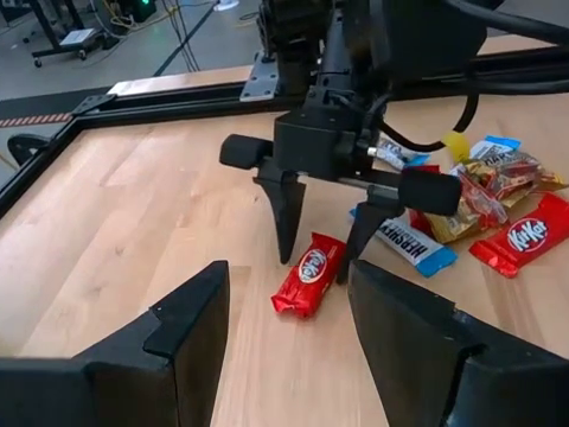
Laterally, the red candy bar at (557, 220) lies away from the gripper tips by 23 cm to the right.
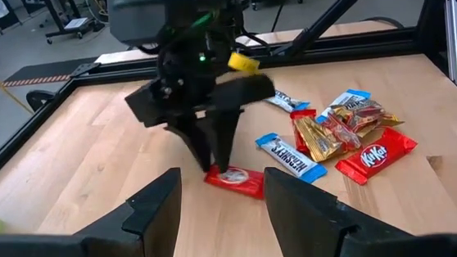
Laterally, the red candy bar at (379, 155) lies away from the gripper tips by 20 cm to the right.
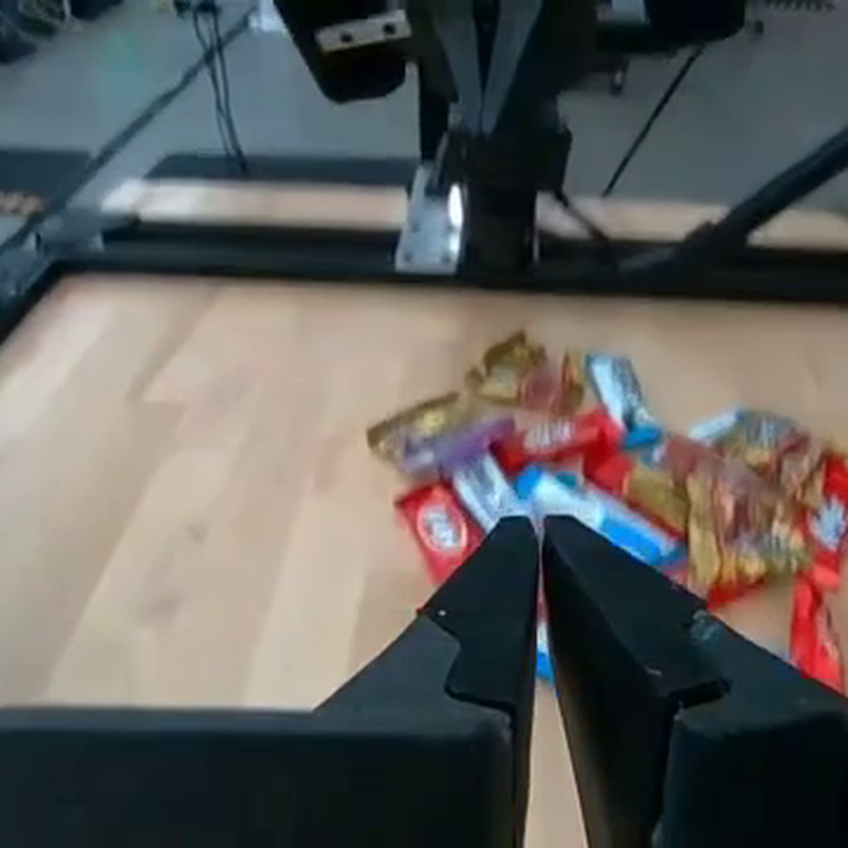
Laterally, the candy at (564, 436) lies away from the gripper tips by 5 cm to the right.
